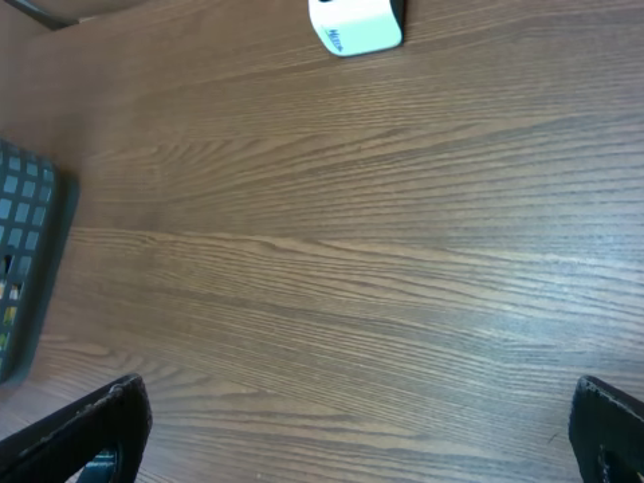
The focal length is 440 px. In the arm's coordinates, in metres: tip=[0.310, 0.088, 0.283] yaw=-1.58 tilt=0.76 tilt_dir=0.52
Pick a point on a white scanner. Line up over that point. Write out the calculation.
White scanner: pixel (356, 24)
Where the gripper would land: (513, 351)
Offset right in the picture ≈ -0.128 m
Offset up in the picture ≈ 0.319 m
Picture right, in the arm's axes = (cos(yaw), sin(yaw)) = (cos(-1.58), sin(-1.58)) = (-0.009, -1.000)
Picture up, in the arm's axes = (-sin(yaw), cos(yaw)) = (1.000, -0.009)
Move = offset right * picture right + offset up * picture up = -0.128 * (-0.009, -1.000) + 0.319 * (1.000, -0.009) = (0.320, 0.125) m
New position = tip + move = (0.310, 0.088) + (0.320, 0.125) = (0.630, 0.213) m
Distance to move = sqrt(0.320^2 + 0.125^2) = 0.344 m
Lined up before moving (within 0.02 m)? 0.344 >= 0.02, so no
